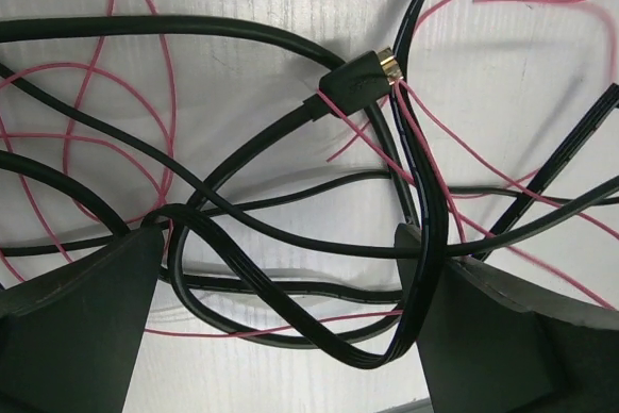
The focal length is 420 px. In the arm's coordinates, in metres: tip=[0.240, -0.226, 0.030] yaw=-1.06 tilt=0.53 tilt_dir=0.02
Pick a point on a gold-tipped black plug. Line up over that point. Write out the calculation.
Gold-tipped black plug: at (362, 81)
Going straight down, the gripper lands at: (263, 208)
Error right in the picture: about 0.026 m
Error up in the picture: about 0.053 m
Picture right, in the arm's axes = (cos(yaw), sin(yaw)) = (cos(-1.06), sin(-1.06)) = (0.489, -0.872)
Picture up, in the arm's axes = (-sin(yaw), cos(yaw)) = (0.872, 0.489)
Move = error right * picture right + error up * picture up = 0.026 * (0.489, -0.872) + 0.053 * (0.872, 0.489) = (0.059, 0.003) m
Target = tip + move = (0.240, -0.226) + (0.059, 0.003) = (0.299, -0.223) m
Length of the move = sqrt(0.059^2 + 0.003^2) = 0.059 m
Lined up before moving (within 0.02 m)? 0.059 >= 0.02, so no
